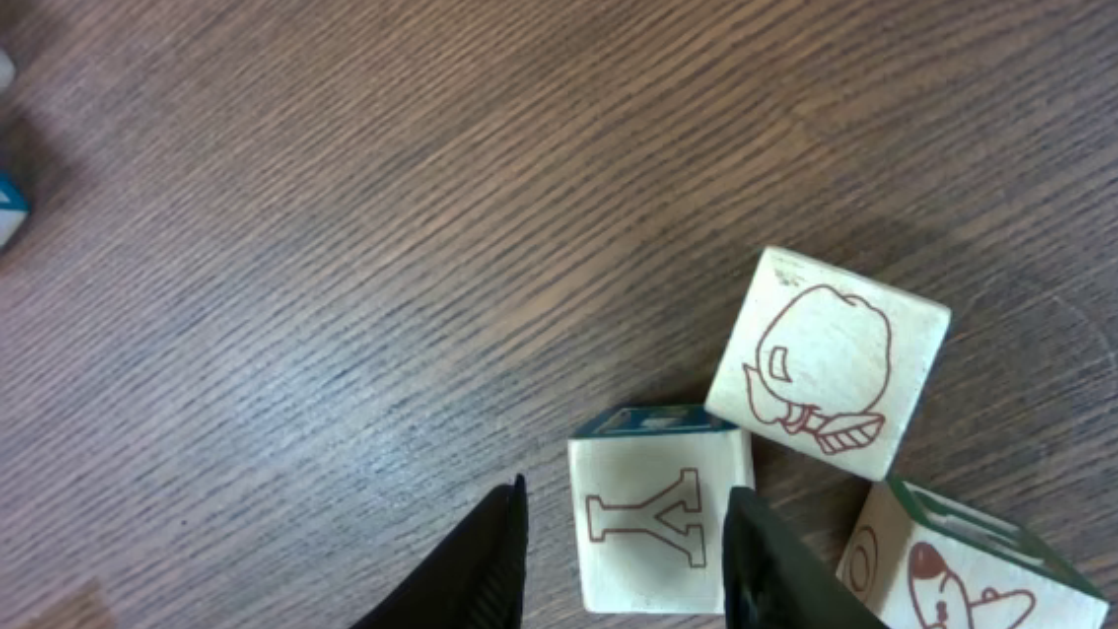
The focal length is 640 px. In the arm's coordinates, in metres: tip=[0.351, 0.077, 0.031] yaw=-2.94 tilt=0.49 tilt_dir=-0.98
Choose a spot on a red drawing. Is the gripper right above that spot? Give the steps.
Red drawing: pixel (663, 517)
Where the gripper would land: (637, 493)
Gap right in the image ~ 0.004 m
Gap up in the image ~ -0.004 m
Image right, in the arm's axes = (cos(yaw), sin(yaw)) = (cos(-2.94), sin(-2.94)) = (-0.980, -0.200)
Image up, in the arm's axes = (-sin(yaw), cos(yaw)) = (0.200, -0.980)
Move = gap right * image right + gap up * image up = 0.004 * (-0.980, -0.200) + (-0.004) * (0.200, -0.980) = (-0.005, 0.003) m
Target = tip + move = (0.351, 0.077) + (-0.005, 0.003) = (0.346, 0.080) m
Distance to move = sqrt((-0.005)**2 + 0.003**2) = 0.006 m
Lined up (within 0.02 m)? 0.006 < 0.02, so yes
